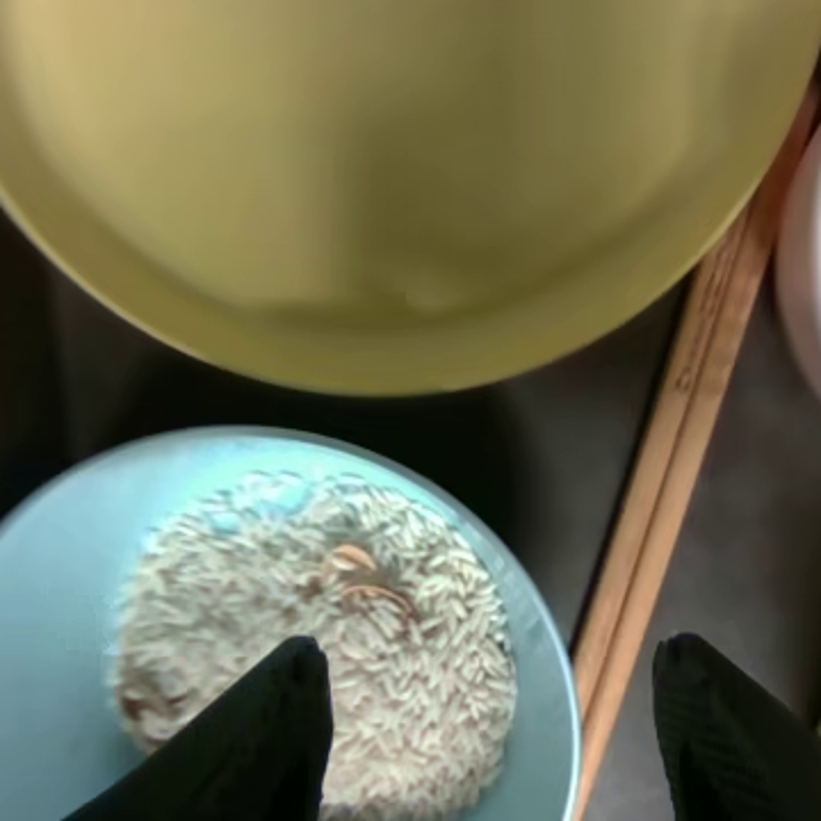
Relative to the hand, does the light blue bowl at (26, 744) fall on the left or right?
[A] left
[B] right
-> A
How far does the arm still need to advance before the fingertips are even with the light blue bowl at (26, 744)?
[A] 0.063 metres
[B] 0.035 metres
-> B
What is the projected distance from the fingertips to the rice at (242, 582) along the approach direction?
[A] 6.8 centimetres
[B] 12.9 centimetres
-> A
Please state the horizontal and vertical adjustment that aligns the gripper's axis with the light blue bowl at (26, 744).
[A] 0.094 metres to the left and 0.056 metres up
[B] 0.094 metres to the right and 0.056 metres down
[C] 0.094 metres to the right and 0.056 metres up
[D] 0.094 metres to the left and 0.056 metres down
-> D
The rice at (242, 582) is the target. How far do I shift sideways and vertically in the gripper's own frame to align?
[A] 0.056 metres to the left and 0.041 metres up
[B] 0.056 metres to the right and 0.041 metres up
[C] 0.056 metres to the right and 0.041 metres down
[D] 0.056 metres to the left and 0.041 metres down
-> D
